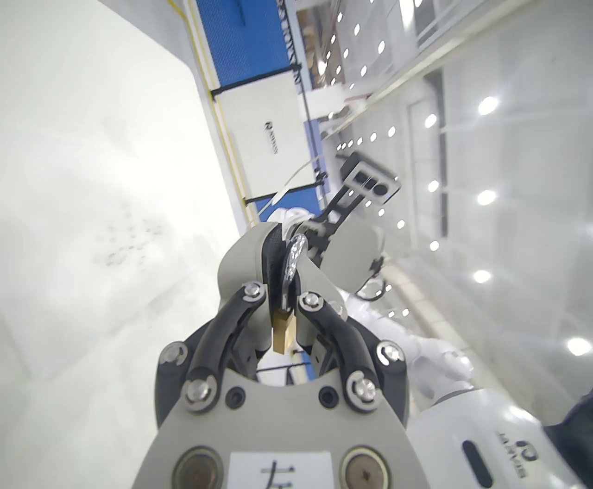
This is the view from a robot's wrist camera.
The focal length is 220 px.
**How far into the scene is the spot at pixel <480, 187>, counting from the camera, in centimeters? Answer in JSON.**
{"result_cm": 388}

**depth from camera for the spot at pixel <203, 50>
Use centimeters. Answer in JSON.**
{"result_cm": 252}

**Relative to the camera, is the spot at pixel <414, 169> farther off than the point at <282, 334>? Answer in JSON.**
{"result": true}

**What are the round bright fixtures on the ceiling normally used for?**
They are normally used to light up the room.

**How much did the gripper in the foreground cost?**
Can't tell from the photo.

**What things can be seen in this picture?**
A grey gripper, a brass-and-silver object, robot parts, a white surface, blue panels, ceiling lights.

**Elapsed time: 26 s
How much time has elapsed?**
26 seconds.

